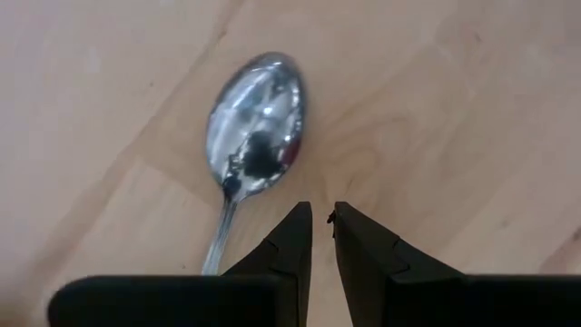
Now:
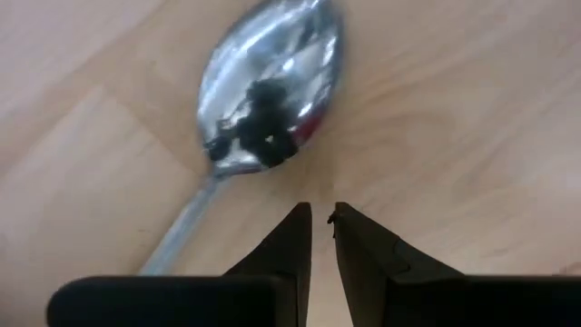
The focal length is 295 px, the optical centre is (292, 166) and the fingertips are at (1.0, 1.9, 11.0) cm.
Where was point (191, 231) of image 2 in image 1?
[221, 253]
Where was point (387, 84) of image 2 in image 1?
[343, 106]
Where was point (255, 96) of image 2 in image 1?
[248, 137]
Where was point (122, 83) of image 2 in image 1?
[154, 154]
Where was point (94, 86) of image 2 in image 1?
[136, 161]
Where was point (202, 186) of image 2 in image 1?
[223, 214]
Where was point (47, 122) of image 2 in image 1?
[107, 193]
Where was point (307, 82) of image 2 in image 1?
[284, 120]
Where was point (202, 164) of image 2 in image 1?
[220, 200]
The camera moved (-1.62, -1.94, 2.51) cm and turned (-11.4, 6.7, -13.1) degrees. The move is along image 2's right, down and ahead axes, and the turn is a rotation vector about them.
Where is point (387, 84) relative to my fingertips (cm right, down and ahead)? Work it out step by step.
Match in image 1: (343, 106)
Lens distortion: small
Without the rotation = (343, 106) rotated by (11.4, -6.7, 13.1) degrees = (330, 54)
Parallax in x = 330 − 387 = -57 px
Pixels from centre = 330 − 292 = 38 px
Depth = (focal length × move right − pixels from centre × move ahead) ÷ parallax = (295 × (-1.62) − 38 × 2.51) ÷ (-57) = (-477.9 − 95.38) ÷ (-57) = -573.28 ÷ (-57) = 10.1 cm
Right of the camera = (x − centre x) × depth ÷ focal length = (387 − 292) × 10.1 ÷ 295 = 3.3 cm
Down from the camera = (y − centre y) × depth ÷ focal length = (84 − 166) × 10.1 ÷ 295 = -2.8 cm
From the fingertips = (right, down, depth) − fingertips = (3.3, -2.8, 10.1) − (1.0, 1.9, 11.0) = (2.3, -4.7, -0.9) cm
Would closing now pinch that exact spot? no
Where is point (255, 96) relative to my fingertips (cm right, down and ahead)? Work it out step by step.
Match in image 1: (248, 137)
Lens distortion: small
Without the rotation = (248, 137) rotated by (11.4, -6.7, 13.1) degrees = (225, 61)
Parallax in y = 61 − 96 = -35 px
Pixels from centre = 61 − 166 = -105 px
Depth = (focal length × move down − pixels from centre × move ahead) ÷ parallax = (295 × (-1.94) − (-105) × 2.51) ÷ (-35) = (-572.3 − (-263.55)) ÷ (-35) = -308.75 ÷ (-35) = 8.8 cm
Right of the camera = (x − centre x) × depth ÷ focal length = (255 − 292) × 8.8 ÷ 295 = -1.1 cm
Down from the camera = (y − centre y) × depth ÷ focal length = (96 − 166) × 8.8 ÷ 295 = -2.1 cm
From the fingertips = (right, down, depth) − fingertips = (-1.1, -2.1, 8.8) − (1.0, 1.9, 11.0) = (-2.1, -4.0, -2.2) cm
Would closing now pinch that exact spot? no
